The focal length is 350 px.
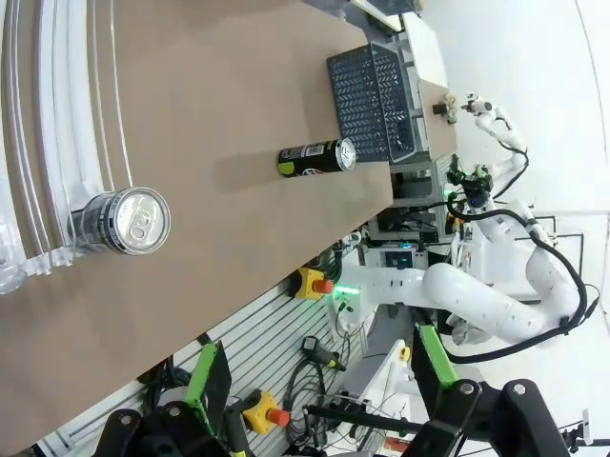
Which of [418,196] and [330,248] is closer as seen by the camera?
[330,248]

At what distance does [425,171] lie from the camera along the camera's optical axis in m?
2.622

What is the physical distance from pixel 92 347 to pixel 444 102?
9.681 ft

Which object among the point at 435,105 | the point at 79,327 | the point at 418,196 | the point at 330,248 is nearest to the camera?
the point at 79,327

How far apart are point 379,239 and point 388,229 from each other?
111mm

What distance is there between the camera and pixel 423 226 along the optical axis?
8.953 feet

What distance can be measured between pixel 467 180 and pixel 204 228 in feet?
2.948

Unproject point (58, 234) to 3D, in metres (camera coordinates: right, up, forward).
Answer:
(-0.272, -0.001, 0.314)

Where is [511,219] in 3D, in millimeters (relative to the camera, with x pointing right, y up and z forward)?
(684, 49, 1013)

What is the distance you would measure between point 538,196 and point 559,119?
96.0 centimetres

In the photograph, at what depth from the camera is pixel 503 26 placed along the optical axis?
3.056 meters

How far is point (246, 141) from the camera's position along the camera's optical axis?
0.569 meters

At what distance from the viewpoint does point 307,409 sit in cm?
71.4

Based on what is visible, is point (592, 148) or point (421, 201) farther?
point (592, 148)

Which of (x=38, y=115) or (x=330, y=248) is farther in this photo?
(x=330, y=248)

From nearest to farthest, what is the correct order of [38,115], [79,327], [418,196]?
[38,115], [79,327], [418,196]

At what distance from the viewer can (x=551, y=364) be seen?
280.3 centimetres

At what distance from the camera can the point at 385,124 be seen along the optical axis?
758 mm

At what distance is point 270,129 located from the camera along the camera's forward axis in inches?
24.46

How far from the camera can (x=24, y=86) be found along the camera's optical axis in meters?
0.263

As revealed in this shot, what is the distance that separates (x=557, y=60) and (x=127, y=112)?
170.42 inches

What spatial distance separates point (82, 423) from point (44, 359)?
0.224 meters

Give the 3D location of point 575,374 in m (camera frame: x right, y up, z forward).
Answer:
(2.725, -1.423, 2.525)
